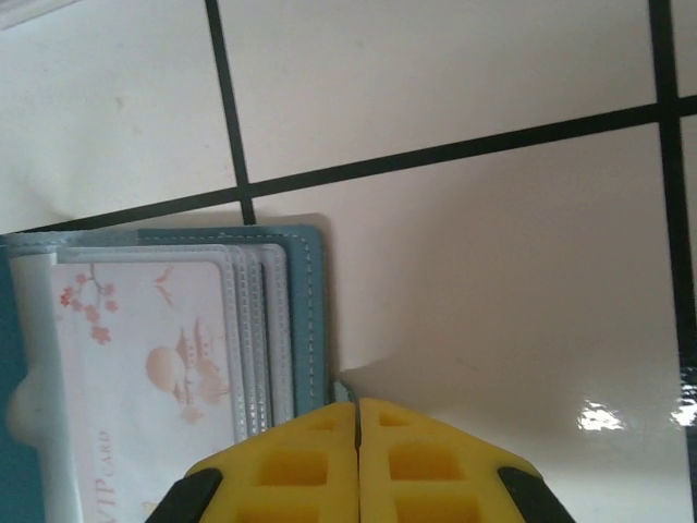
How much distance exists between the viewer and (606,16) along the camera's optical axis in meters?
0.088

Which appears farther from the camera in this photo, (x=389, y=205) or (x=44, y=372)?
(x=44, y=372)

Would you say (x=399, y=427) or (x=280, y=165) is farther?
(x=280, y=165)

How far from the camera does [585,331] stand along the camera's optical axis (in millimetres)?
98

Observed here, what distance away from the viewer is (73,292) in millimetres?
123

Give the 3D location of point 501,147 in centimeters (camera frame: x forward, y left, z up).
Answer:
(9.8, -3.5, 2.7)

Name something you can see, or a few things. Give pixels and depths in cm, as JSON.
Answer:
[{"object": "pale credit card", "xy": [151, 371], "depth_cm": 11.8}]

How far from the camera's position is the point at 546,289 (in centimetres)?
9.9

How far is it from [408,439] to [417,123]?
0.230 ft

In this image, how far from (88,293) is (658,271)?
0.473 ft

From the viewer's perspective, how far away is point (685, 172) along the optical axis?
0.290ft

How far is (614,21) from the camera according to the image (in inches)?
3.47

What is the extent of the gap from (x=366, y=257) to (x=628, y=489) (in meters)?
0.083

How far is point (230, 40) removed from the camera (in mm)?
112

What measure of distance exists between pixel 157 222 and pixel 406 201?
0.074m

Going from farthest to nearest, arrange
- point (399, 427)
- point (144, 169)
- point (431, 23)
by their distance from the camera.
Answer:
point (144, 169) → point (431, 23) → point (399, 427)

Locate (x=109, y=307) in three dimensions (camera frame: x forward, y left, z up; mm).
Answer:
(120, 67, -12)

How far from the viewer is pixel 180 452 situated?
0.119 meters
